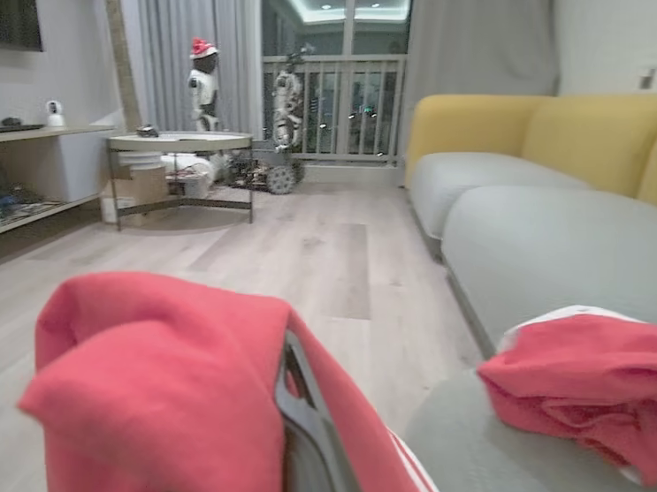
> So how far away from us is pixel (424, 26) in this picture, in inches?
137.3 in
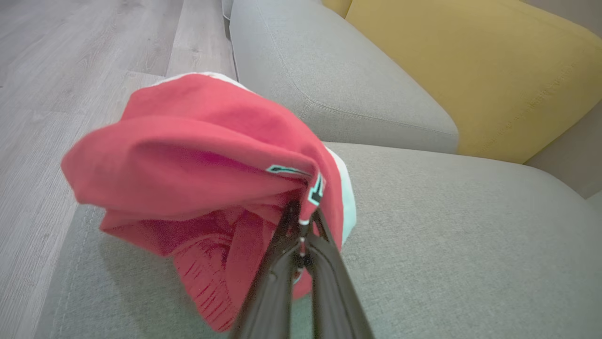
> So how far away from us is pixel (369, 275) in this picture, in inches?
7.9 in
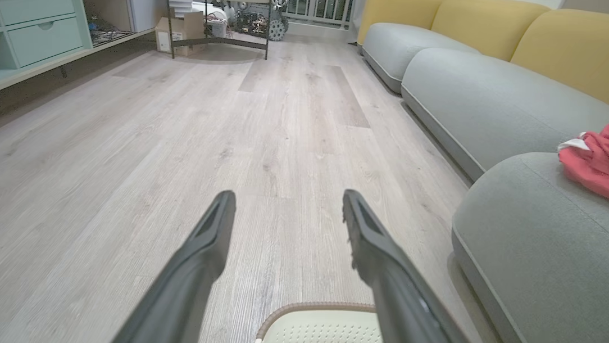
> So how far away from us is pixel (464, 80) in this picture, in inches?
46.0 in
